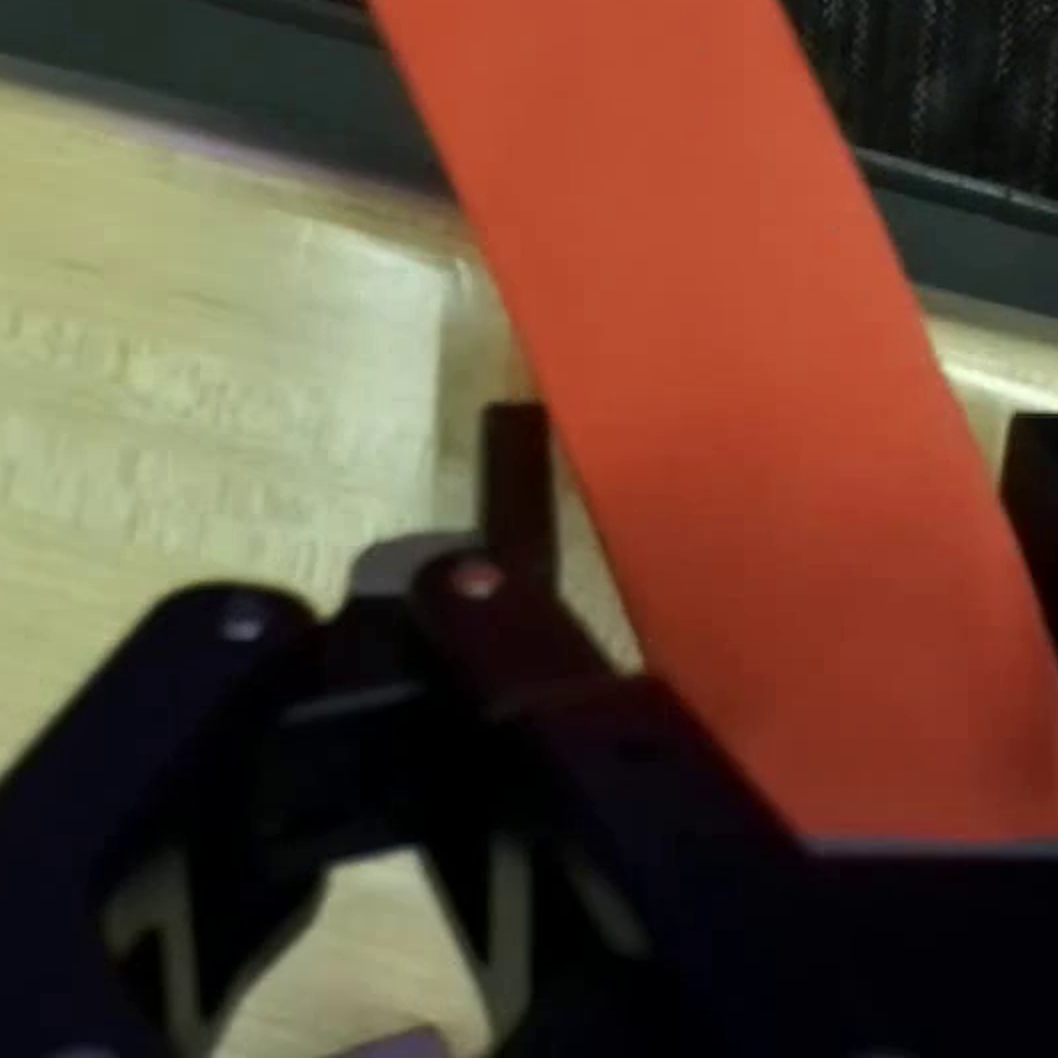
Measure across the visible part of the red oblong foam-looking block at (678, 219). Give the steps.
Real size ≈ 4.0 cm
Edges: (503, 296), (845, 146)
Size in the image = √((845 − 503)² + (296 − 146)²) = 373 px
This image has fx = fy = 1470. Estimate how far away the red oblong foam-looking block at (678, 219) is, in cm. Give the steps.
Depth = focal length × real size / size in the image = 1470 × 4.0 / 373 = 15.8 cm
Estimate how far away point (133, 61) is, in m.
1.116
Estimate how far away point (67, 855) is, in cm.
8.9
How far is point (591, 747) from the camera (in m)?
0.093
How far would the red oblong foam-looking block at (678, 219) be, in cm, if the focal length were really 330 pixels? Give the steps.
Depth = focal length × real size / size in the image = 330 × 4.0 / 373 = 3.5 cm
